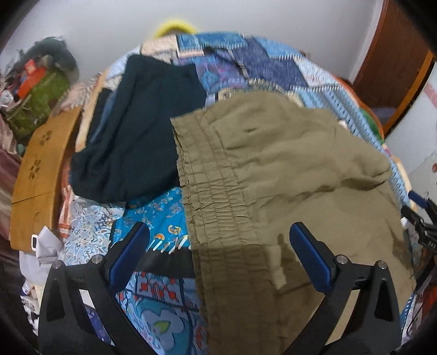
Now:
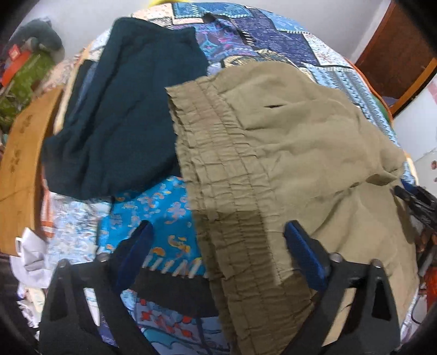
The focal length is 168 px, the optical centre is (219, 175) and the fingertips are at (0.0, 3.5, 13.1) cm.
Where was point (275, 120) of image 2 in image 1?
[251, 140]
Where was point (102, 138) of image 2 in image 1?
[120, 155]
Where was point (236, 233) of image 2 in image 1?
[213, 217]
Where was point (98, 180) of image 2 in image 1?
[116, 188]
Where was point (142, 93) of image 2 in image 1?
[153, 120]
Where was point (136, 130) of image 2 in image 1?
[148, 150]
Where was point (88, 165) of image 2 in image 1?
[109, 176]
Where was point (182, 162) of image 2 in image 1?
[180, 173]
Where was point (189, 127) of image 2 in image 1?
[186, 148]
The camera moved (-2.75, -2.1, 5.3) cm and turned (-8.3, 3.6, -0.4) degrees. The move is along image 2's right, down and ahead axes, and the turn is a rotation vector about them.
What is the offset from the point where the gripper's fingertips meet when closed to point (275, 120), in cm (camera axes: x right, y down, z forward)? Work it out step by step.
In image 1: (251, 140)
Lens distortion: too large to triangulate
Depth by eye: about 15.2 cm
Right of the camera: about 5.6 cm
Down from the camera: about -5.5 cm
Offset = (right, down, depth) - fingertips = (5.6, -5.5, 15.2) - (0.0, 3.5, 13.1) = (5.6, -9.0, 2.1) cm
Between the fingers? no
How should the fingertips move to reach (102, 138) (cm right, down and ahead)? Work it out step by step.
In image 1: (120, 155)
Lens distortion: too large to triangulate
Depth by eye: about 17.9 cm
Right of the camera: about -15.5 cm
Down from the camera: about -4.9 cm
Offset = (right, down, depth) - fingertips = (-15.5, -4.9, 17.9) - (0.0, 3.5, 13.1) = (-15.5, -8.4, 4.8) cm
Between the fingers? no
